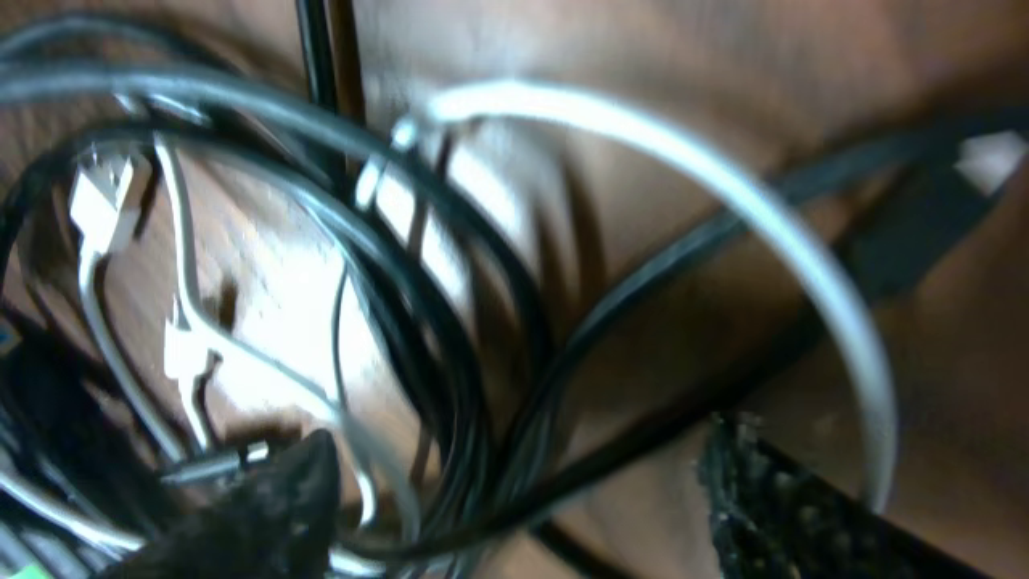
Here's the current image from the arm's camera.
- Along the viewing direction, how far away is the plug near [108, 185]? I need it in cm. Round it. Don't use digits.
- eleven centimetres
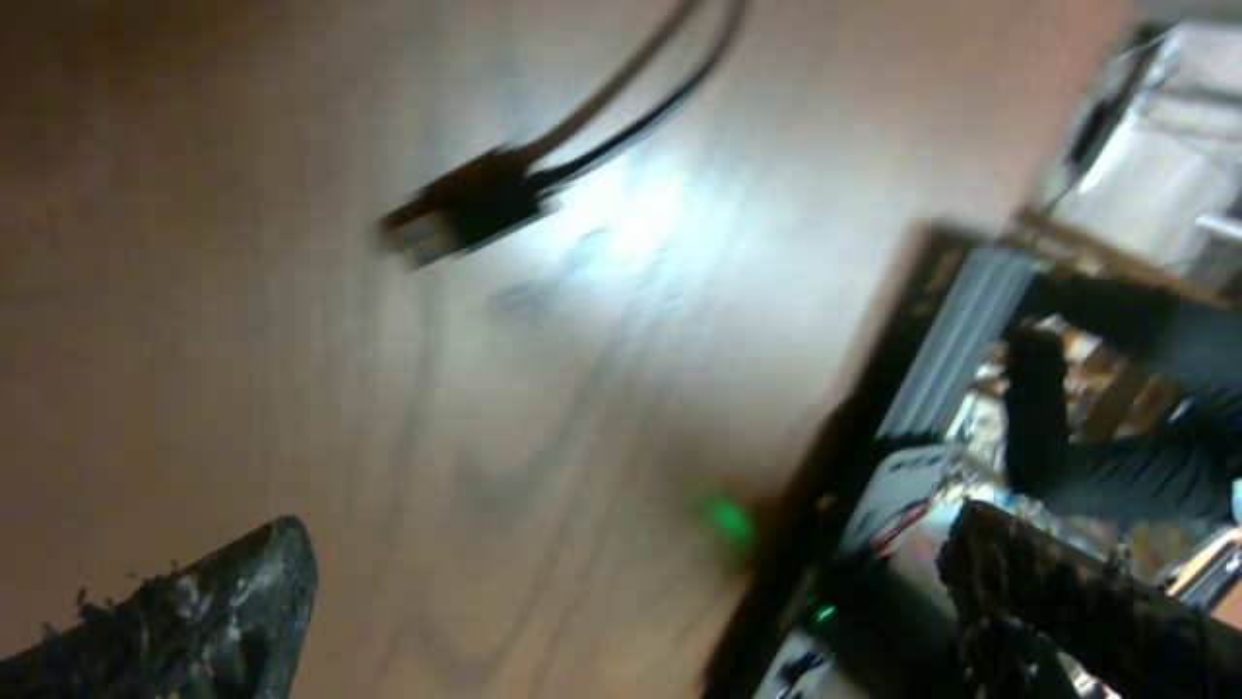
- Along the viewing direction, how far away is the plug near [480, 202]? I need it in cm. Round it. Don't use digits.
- seventeen centimetres
